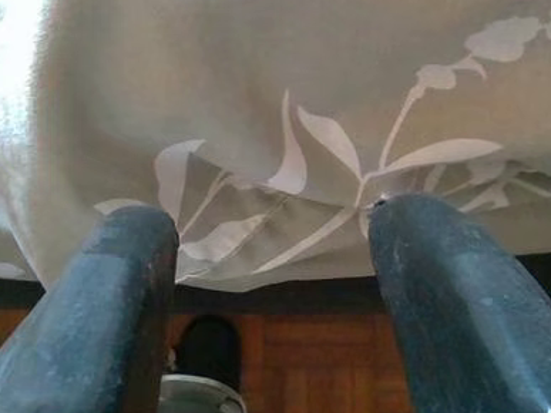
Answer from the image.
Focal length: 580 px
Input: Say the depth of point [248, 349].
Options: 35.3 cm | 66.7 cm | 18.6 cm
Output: 66.7 cm
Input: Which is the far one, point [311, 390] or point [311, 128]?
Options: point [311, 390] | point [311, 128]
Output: point [311, 390]
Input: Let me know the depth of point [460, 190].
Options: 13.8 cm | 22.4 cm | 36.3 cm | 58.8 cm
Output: 22.4 cm
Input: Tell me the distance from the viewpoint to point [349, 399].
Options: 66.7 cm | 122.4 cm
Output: 66.7 cm
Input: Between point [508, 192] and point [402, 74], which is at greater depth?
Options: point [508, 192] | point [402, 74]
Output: point [508, 192]
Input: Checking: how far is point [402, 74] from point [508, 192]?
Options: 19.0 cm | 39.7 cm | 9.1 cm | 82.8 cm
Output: 9.1 cm
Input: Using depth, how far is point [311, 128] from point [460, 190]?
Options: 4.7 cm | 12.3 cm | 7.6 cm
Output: 7.6 cm
